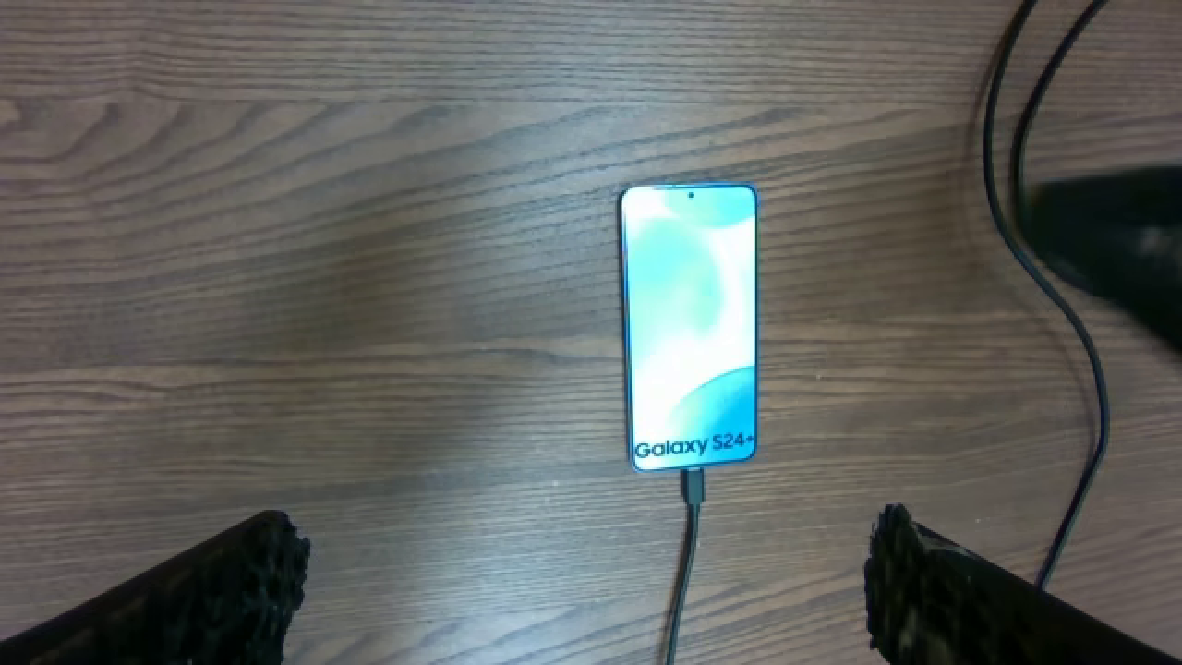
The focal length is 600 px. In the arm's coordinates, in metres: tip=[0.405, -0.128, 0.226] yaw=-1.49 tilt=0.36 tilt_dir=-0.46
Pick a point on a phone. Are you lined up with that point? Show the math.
Phone: at (687, 222)
Spot straight below the gripper: (507, 331)
Error right in the picture ≈ 0.095 m
Error up in the picture ≈ 0.060 m
Picture right, in the arm's axes = (cos(yaw), sin(yaw)) = (cos(-1.49), sin(-1.49)) = (0.081, -0.997)
Picture up, in the arm's axes = (-sin(yaw), cos(yaw)) = (0.997, 0.081)
Move = error right × picture right + error up × picture up = 0.095 × (0.081, -0.997) + 0.060 × (0.997, 0.081) = (0.068, -0.090) m
New position = tip + move = (0.405, -0.128) + (0.068, -0.090) = (0.473, -0.218) m
Distance to move = √(0.068² + (-0.090)²) = 0.113 m
Lined up (within 0.02 m)? 0.113 ≥ 0.02, so no
